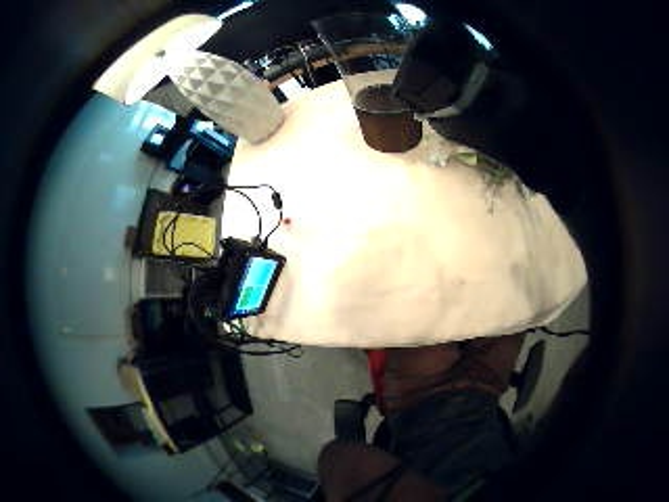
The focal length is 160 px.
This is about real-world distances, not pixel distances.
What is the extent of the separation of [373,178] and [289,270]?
0.699 ft

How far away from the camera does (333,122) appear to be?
27.0cm

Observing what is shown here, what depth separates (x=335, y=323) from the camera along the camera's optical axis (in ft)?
0.79

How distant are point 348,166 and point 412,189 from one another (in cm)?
11.6

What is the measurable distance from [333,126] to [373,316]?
361 mm

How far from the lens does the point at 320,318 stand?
0.26 meters

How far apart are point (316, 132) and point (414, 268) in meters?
0.32

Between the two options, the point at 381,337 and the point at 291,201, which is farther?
the point at 291,201

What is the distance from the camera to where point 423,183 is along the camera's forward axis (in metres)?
0.18

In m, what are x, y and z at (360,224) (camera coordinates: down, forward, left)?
(-0.047, 0.232, -0.112)

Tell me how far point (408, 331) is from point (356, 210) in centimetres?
19.5

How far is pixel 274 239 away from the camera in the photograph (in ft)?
1.06

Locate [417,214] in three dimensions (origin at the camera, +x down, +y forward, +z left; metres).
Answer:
(-0.058, 0.185, -0.183)

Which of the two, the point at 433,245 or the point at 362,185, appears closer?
the point at 433,245

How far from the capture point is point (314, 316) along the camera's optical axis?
0.855 feet

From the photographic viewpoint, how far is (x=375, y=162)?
0.22 meters

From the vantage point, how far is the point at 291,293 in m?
0.29

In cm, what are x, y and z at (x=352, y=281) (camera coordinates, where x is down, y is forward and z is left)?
(3.8, 23.2, -9.8)

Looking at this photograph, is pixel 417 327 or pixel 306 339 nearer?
pixel 417 327

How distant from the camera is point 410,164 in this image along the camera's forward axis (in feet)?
0.62

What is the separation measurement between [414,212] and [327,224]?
138 millimetres
